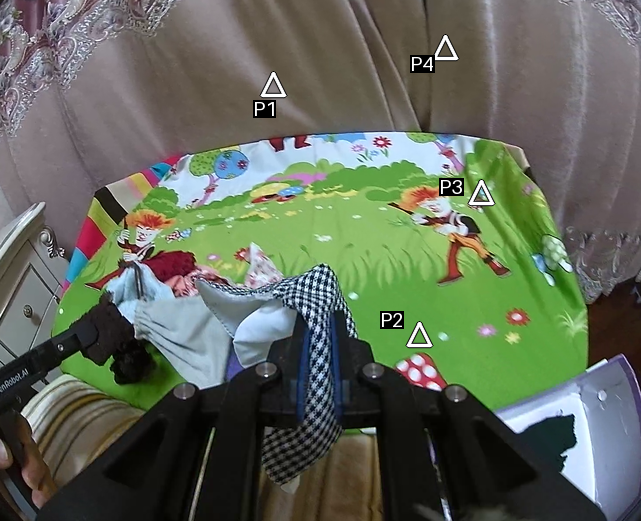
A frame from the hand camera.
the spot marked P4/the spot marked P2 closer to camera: The spot marked P2
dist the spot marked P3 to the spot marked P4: 32 centimetres
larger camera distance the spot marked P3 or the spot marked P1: The spot marked P1
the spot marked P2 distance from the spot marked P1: 57 centimetres
